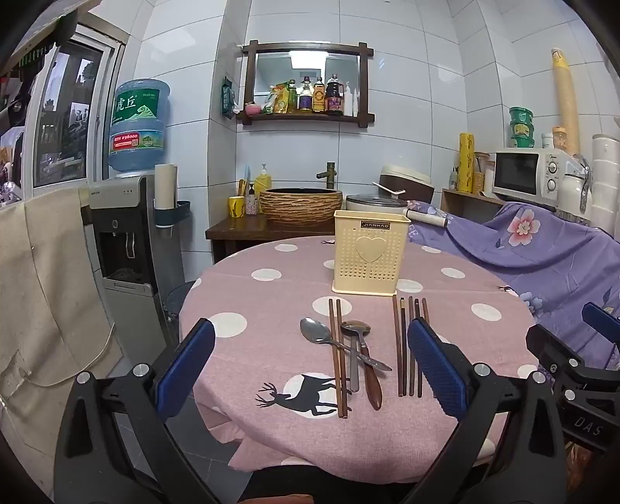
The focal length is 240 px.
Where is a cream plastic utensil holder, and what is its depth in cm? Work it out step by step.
Location: (371, 240)
Endpoints: (336, 251), (402, 255)
Apparent span = √((402 - 336)² + (255 - 251)²) = 66 px
Physical span ≈ 12.8 cm
Distance = focal length × physical span / apparent span = 240 × 12.8 / 66 = 46.5 cm
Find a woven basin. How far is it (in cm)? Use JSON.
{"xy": [291, 207], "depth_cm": 94.6}
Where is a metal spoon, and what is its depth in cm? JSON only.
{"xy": [315, 331], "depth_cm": 33.5}
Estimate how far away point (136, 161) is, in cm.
69.7
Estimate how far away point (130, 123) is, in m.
0.613
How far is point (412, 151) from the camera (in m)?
1.271
